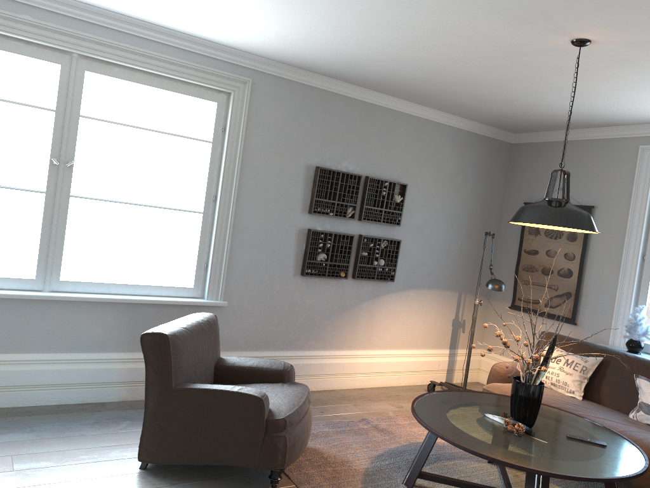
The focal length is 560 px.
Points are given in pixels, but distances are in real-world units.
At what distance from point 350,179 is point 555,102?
5.92ft

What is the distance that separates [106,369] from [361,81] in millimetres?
3040

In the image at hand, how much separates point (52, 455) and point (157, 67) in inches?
104

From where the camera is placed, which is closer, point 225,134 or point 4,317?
point 4,317

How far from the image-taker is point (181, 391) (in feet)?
10.1

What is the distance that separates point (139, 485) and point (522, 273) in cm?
429

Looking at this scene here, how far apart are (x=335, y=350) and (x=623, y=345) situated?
254 centimetres

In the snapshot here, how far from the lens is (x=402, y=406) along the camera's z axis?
196 inches

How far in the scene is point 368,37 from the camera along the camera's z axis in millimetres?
3638

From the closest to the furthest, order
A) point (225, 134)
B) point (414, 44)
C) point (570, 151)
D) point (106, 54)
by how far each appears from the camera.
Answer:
1. point (414, 44)
2. point (106, 54)
3. point (225, 134)
4. point (570, 151)

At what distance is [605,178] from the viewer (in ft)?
17.2

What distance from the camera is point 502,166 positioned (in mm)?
6144

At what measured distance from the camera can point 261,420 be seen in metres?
3.02

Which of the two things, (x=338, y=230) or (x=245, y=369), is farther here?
(x=338, y=230)

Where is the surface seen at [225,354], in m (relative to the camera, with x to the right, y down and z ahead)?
(-0.81, 0.94, 4.61)

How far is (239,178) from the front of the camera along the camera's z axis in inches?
179

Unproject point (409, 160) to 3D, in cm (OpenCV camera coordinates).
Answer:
(81, -77, 544)

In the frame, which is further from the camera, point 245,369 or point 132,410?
point 132,410

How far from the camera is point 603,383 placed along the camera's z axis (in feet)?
14.4

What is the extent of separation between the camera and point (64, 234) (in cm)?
392

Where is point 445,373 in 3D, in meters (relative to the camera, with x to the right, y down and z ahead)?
(1.28, 1.41, 5.95)

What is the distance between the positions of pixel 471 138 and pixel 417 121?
2.49ft

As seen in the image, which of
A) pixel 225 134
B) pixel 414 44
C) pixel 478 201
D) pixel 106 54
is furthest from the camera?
pixel 478 201
